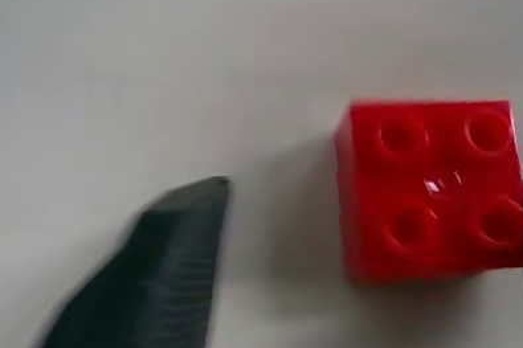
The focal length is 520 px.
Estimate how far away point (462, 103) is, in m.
0.096
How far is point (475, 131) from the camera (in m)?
0.097
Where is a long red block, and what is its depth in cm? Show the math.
Position in the image: (432, 184)
Opposite edges: (340, 195), (522, 180)
Span in pixels = √((522 − 340)² + (195 − 180)²) = 183 px
True span ≈ 3.4 cm
Distance = focal length × true span ÷ span in pixels = 520 × 3.4 ÷ 183 = 9.7 cm
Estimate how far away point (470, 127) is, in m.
0.097
